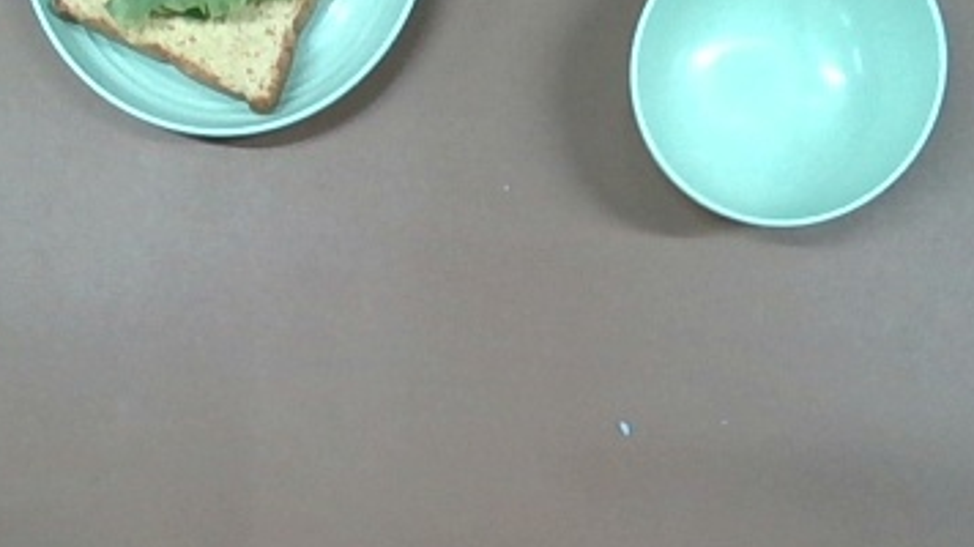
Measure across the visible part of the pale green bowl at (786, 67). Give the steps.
True span: about 13.7 cm
Edges: (630, 68), (948, 68)
Span in the image = 948 - 630 = 318 px
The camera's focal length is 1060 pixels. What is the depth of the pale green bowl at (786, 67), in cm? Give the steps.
Depth = focal length * true span / span in the image = 1060 * 13.7 / 318 = 45.7 cm
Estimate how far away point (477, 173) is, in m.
0.525
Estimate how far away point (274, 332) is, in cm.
54.2
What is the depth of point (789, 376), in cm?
52.4
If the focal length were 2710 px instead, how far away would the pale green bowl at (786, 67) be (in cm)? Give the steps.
Depth = focal length * true span / span in the image = 2710 * 13.7 / 318 = 116.8 cm
